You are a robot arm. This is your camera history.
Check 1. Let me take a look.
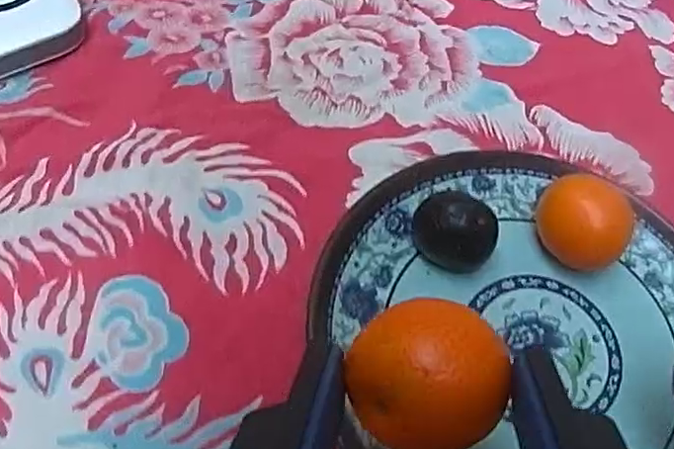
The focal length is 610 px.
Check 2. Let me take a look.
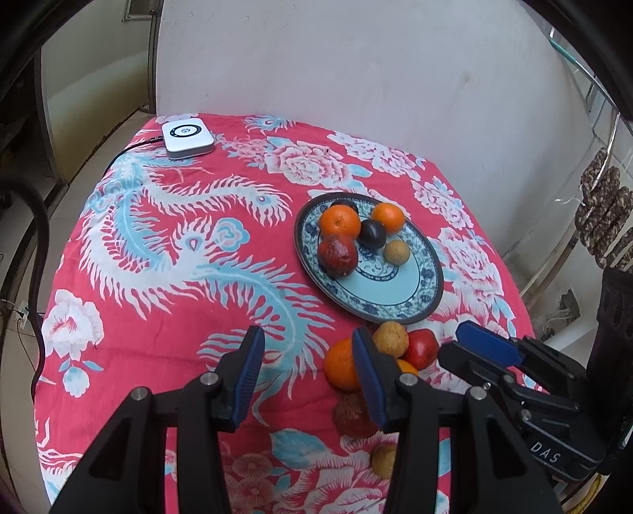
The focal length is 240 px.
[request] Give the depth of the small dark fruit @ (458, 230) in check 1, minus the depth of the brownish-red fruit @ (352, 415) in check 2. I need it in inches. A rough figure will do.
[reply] 3 inches.
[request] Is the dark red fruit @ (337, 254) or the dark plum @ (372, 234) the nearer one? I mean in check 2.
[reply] The dark red fruit.
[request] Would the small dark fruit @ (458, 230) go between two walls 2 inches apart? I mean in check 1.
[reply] Yes.
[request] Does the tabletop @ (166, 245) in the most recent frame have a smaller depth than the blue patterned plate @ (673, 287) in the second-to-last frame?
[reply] Yes.
